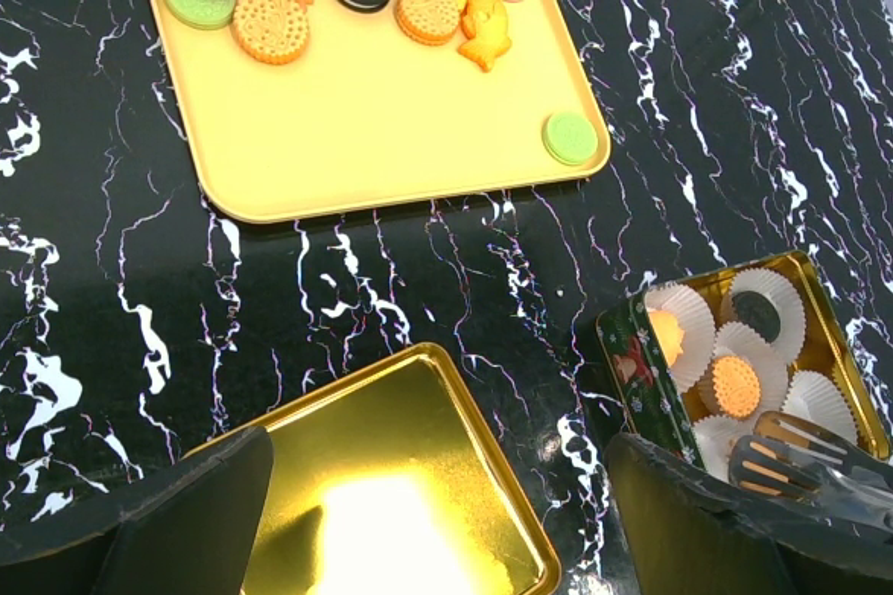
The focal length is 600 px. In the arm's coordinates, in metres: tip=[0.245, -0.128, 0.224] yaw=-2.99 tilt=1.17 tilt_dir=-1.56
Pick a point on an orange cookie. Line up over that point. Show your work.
Orange cookie: at (271, 29)
Where the gripper would land: (326, 500)
Gap right in the image ≈ -0.062 m
Gap up in the image ≈ 0.303 m
Image right, in the arm's axes = (cos(yaw), sin(yaw)) = (cos(-2.99), sin(-2.99)) = (-0.989, -0.151)
Image up, in the arm's axes = (-sin(yaw), cos(yaw)) = (0.151, -0.989)
Move = gap right · image right + gap up · image up = -0.062 · (-0.989, -0.151) + 0.303 · (0.151, -0.989) = (0.107, -0.290) m
New position = tip + move = (0.245, -0.128) + (0.107, -0.290) = (0.352, -0.418) m
Length of the move = √(0.107² + (-0.290)²) = 0.309 m
Lined up before moving (within 0.02 m)? 0.309 ≥ 0.02, so no
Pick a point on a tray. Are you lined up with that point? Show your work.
Tray: at (379, 117)
Where the gripper would land: (326, 500)
Gap right in the image ≈ 0.017 m
Gap up in the image ≈ 0.262 m
Image right, in the arm's axes = (cos(yaw), sin(yaw)) = (cos(-2.99), sin(-2.99)) = (-0.989, -0.151)
Image up, in the arm's axes = (-sin(yaw), cos(yaw)) = (0.151, -0.989)
Move = gap right · image right + gap up · image up = 0.017 · (-0.989, -0.151) + 0.262 · (0.151, -0.989) = (0.023, -0.262) m
New position = tip + move = (0.245, -0.128) + (0.023, -0.262) = (0.268, -0.390) m
Length of the move = √(0.023² + (-0.262)²) = 0.263 m
Lined up (within 0.02 m)? 0.263 ≥ 0.02, so no
